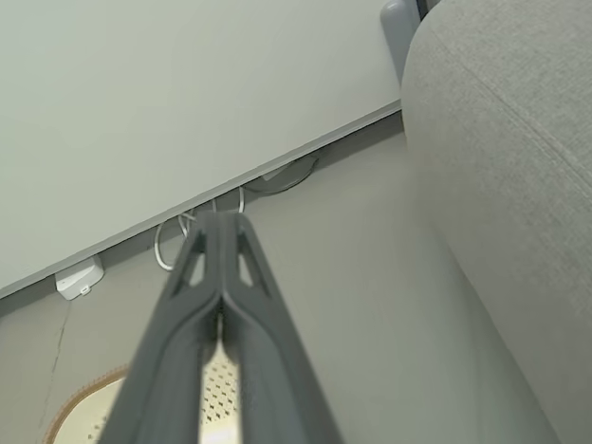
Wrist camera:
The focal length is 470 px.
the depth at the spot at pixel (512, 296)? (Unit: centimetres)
I'd say 34.0 centimetres.
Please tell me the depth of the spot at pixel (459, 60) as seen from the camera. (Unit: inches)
Roughly 14.3 inches.
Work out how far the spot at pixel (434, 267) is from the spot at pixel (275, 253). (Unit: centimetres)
It's about 24.4 centimetres.
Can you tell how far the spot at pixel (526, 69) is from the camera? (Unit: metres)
Its depth is about 0.310 metres.
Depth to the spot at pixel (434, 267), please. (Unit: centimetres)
It's 65.1 centimetres away.
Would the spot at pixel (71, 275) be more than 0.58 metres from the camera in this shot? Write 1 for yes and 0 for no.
1
